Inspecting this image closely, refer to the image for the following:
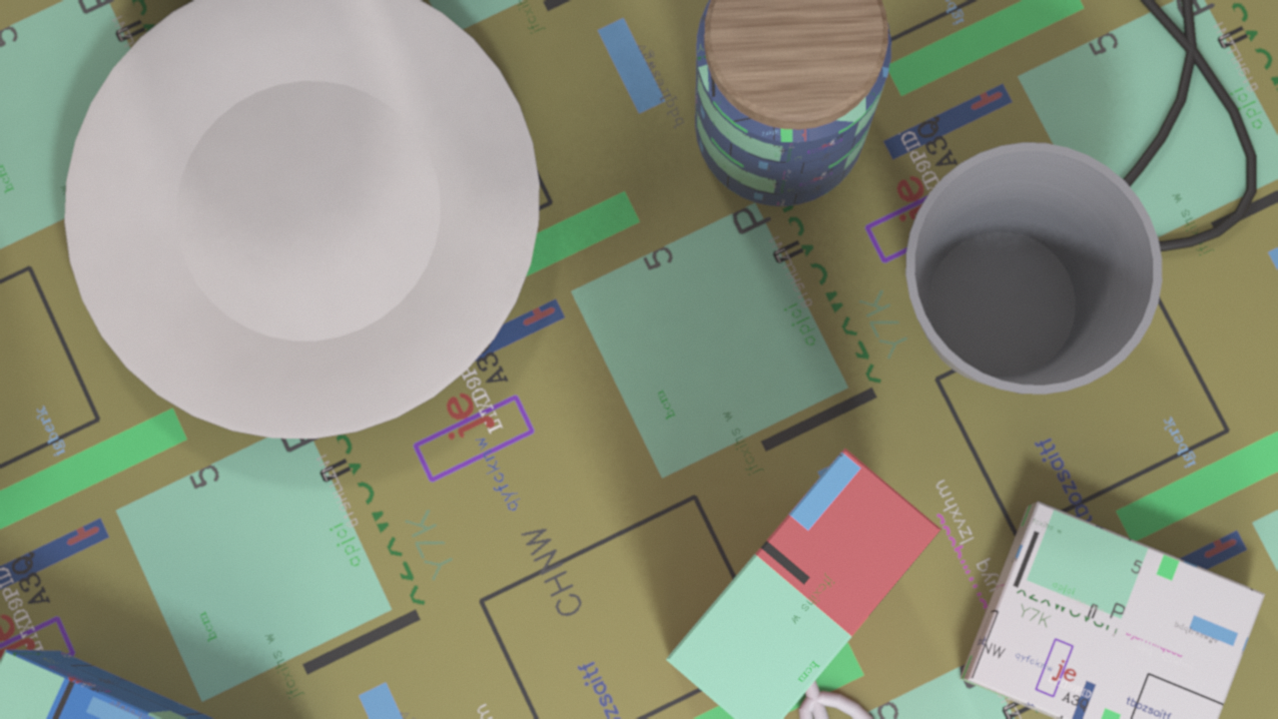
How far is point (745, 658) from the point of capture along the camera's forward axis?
0.662 metres

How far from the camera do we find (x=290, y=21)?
0.865 meters

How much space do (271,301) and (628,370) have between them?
0.465 ft

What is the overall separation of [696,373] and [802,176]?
95 mm

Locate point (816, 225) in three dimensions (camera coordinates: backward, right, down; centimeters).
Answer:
(-86.3, 6.9, -5.2)

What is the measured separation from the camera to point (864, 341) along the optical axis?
856mm

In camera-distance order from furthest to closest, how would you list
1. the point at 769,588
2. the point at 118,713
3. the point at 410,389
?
the point at 410,389 → the point at 118,713 → the point at 769,588

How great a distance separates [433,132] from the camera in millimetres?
864

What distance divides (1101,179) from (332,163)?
0.296 m

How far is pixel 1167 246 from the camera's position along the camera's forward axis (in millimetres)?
855

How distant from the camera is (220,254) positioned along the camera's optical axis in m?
0.862

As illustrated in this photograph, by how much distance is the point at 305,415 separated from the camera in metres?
0.840

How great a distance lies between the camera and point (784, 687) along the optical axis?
0.661 meters

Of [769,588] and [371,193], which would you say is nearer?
[769,588]

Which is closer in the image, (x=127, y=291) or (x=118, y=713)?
(x=118, y=713)

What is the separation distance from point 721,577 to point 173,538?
0.695 feet

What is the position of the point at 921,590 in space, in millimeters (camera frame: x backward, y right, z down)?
(-843, 108, 88)

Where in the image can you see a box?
(804, 592)
